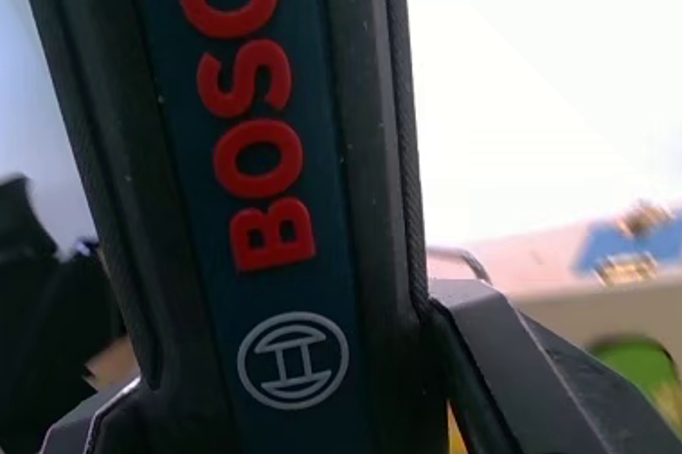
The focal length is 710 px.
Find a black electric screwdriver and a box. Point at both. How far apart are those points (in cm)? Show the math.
Black electric screwdriver: at (225, 26), depth ≈ 5.7 cm
Box: at (641, 287), depth ≈ 36.2 cm
Offset across the image ≈ 20.9 cm
Depth offset = 36.2 − 5.7 = 30.5 cm
Total distance = √(offset across the image² + depth offset²) = √(20.9² + 30.5²) = 37.0 cm
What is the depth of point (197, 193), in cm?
6.2
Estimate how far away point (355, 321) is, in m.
0.068
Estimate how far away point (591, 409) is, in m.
0.062
